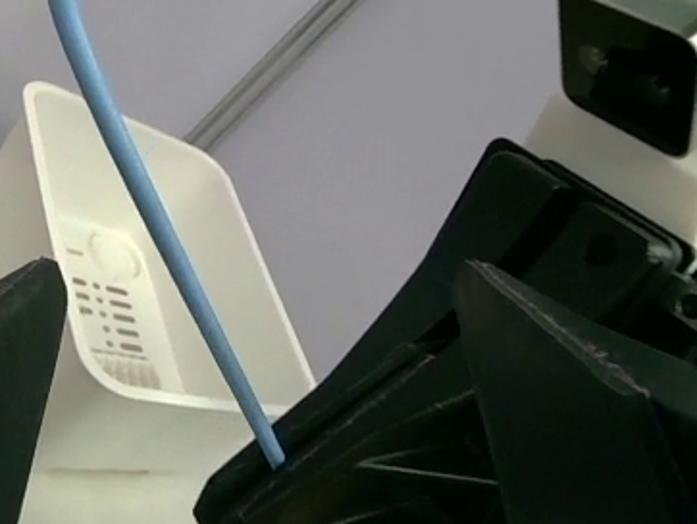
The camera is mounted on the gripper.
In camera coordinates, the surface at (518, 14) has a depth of 85.7 cm.
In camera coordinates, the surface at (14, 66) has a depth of 78.3 cm.
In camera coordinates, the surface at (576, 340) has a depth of 10.9 cm.
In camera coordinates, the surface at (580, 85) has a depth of 19.9 cm.
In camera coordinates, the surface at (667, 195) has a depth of 19.4 cm.
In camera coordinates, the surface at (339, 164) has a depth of 96.7 cm.
